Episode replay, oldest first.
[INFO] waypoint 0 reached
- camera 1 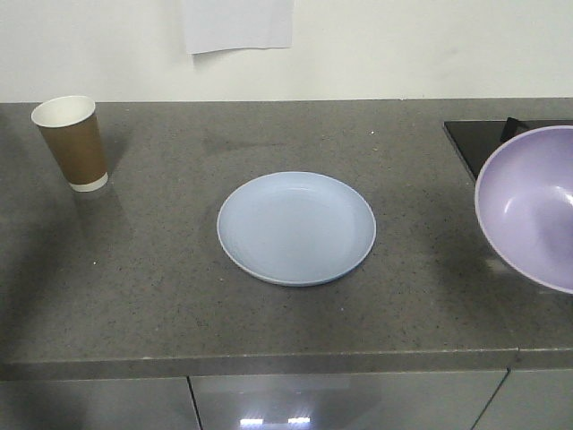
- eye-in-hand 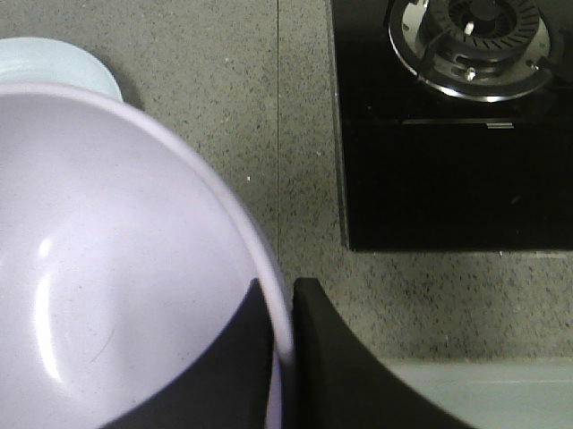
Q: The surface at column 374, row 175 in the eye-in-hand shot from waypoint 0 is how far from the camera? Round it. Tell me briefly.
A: I'd say 0.40 meters.
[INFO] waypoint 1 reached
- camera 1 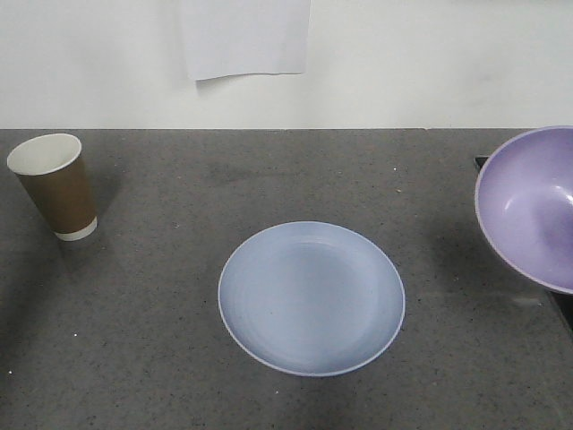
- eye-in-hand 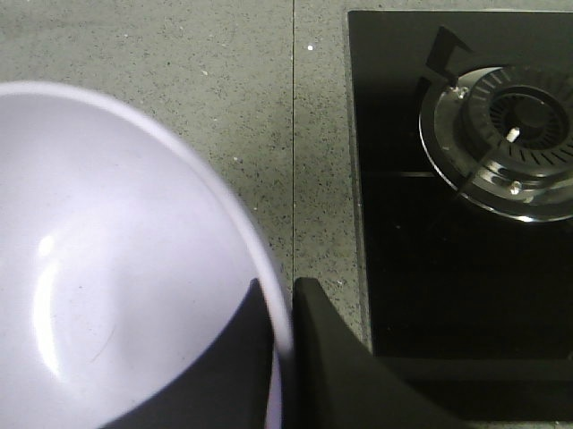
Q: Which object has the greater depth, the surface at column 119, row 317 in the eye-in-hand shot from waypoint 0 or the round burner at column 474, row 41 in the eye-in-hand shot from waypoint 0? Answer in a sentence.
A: It's the round burner at column 474, row 41 in the eye-in-hand shot from waypoint 0.
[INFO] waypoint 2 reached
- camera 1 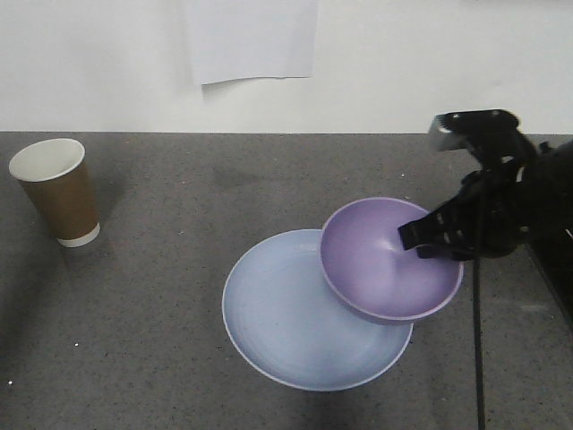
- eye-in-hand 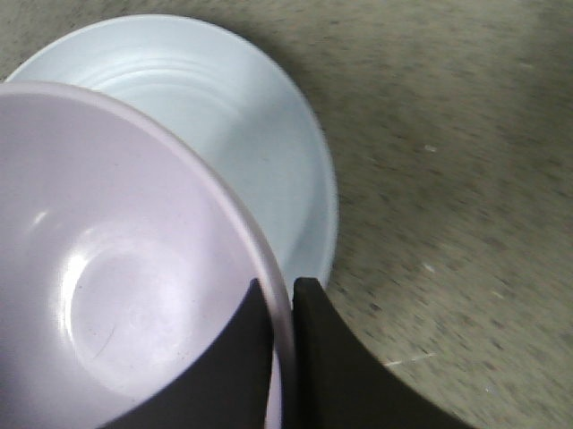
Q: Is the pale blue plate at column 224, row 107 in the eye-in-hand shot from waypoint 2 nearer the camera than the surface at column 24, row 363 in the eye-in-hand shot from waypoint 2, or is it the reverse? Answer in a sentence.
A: The closer one is the surface at column 24, row 363 in the eye-in-hand shot from waypoint 2.
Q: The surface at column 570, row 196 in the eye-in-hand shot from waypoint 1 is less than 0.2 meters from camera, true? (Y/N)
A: N
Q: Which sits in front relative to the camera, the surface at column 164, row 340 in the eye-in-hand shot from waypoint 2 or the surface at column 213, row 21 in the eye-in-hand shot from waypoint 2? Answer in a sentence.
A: The surface at column 164, row 340 in the eye-in-hand shot from waypoint 2 is closest.
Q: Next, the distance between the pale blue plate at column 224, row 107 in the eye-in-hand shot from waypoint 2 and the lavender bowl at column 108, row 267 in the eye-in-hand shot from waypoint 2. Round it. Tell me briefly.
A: About 0.12 meters, straight-line.
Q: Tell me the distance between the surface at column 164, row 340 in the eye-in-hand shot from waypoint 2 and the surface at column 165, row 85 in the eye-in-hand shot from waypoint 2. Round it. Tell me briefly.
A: Roughly 0.16 meters in a straight line.
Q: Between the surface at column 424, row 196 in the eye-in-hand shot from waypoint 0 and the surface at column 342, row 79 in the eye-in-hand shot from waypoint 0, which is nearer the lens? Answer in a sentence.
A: It looks like the surface at column 424, row 196 in the eye-in-hand shot from waypoint 0 is nearer.
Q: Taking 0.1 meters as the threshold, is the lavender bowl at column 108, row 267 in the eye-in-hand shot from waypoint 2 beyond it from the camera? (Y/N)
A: Y
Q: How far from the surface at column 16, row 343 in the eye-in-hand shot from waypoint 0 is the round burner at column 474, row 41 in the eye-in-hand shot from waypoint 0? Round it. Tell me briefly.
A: Best guess: 0.44 meters.
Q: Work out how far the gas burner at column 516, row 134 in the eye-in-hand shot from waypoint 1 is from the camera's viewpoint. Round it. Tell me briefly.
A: That's 0.39 meters.
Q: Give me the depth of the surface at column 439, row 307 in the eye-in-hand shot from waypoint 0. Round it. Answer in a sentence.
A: The camera is 0.35 meters from the surface at column 439, row 307 in the eye-in-hand shot from waypoint 0.
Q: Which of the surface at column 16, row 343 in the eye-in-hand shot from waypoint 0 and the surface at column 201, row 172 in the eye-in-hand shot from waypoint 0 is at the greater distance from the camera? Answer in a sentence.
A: It's the surface at column 16, row 343 in the eye-in-hand shot from waypoint 0.
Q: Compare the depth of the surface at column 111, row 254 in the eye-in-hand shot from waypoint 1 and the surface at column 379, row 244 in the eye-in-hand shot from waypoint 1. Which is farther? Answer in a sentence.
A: The surface at column 379, row 244 in the eye-in-hand shot from waypoint 1 is further away.
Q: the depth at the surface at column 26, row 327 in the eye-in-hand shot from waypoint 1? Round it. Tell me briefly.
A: About 0.15 meters.
